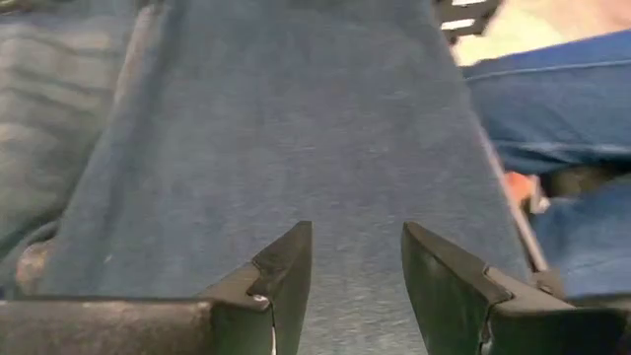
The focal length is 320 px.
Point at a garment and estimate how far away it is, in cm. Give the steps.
Position in the image: (292, 117)
Endpoints: (81, 177), (498, 177)
Size in the image = 498 - 81 = 417 px
Physical size ≈ 23.2 cm
Depth = focal length × physical size / size in the image = 320 × 23.2 / 417 = 17.8 cm
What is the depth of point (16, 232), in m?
0.177
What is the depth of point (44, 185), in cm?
19.5
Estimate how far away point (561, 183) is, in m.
0.478
